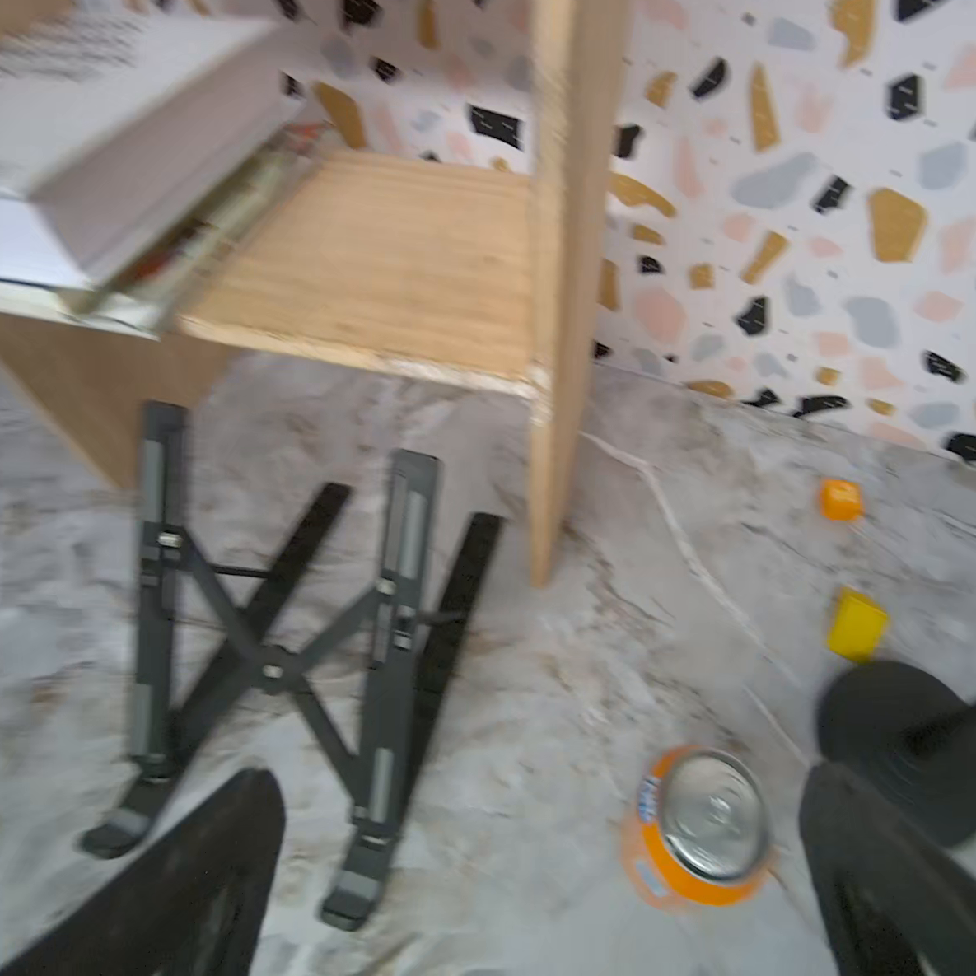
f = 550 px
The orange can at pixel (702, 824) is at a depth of 26 centimeters.
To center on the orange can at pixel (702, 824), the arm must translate right.
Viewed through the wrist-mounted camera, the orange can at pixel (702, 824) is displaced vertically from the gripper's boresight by 16 centimeters down.
